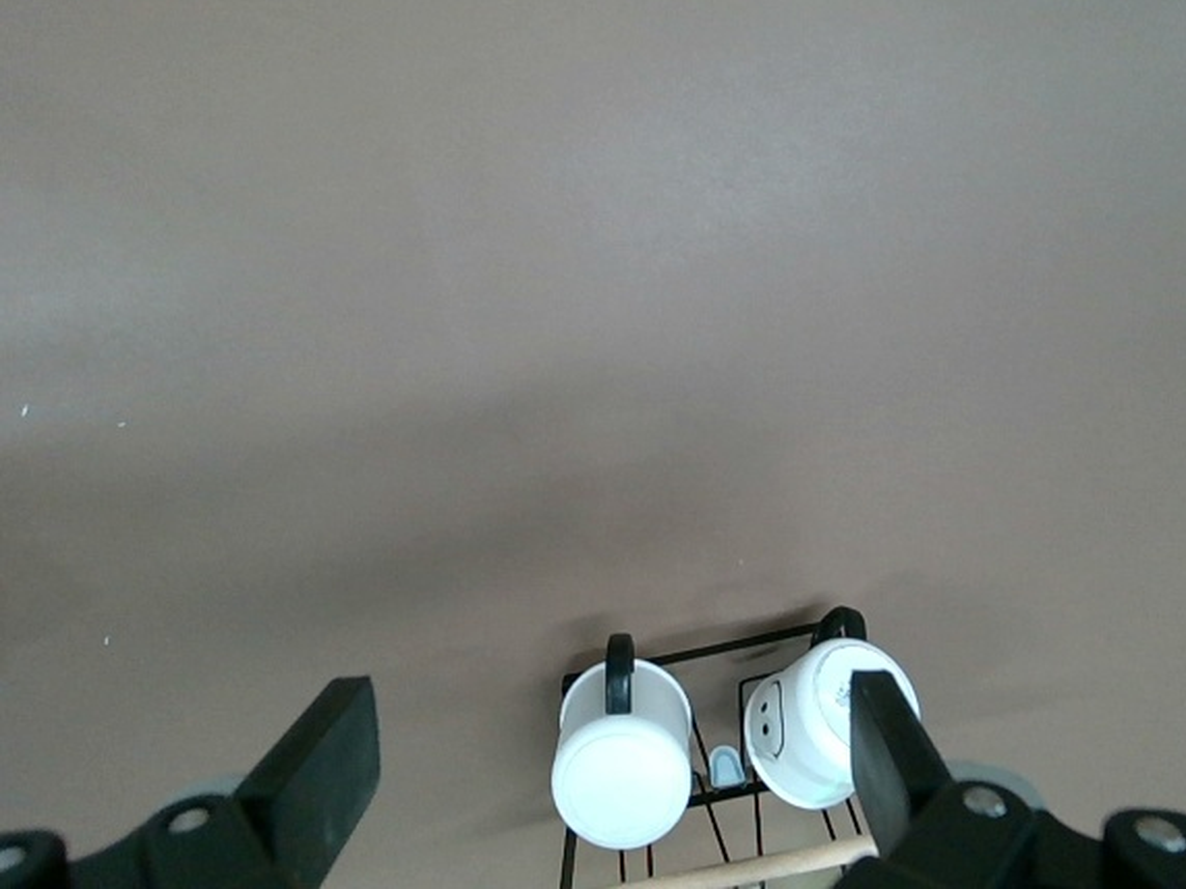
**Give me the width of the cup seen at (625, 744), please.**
7.9 centimetres

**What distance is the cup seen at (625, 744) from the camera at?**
48.4 centimetres

